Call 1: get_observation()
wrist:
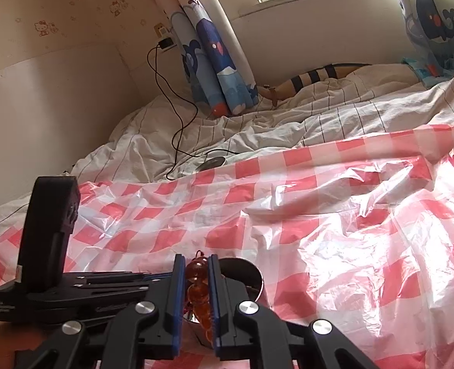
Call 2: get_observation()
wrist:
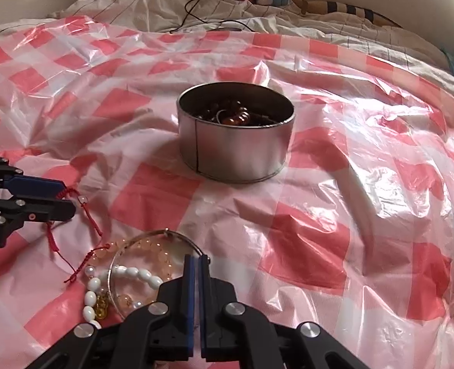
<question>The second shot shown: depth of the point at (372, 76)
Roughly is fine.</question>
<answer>13 inches.</answer>
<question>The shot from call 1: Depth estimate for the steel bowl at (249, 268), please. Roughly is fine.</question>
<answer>10 inches.</answer>
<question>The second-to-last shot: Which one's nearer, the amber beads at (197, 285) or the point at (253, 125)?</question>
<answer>The amber beads at (197, 285).</answer>
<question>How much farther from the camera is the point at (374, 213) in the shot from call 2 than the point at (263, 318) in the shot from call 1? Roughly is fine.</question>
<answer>3 inches.</answer>
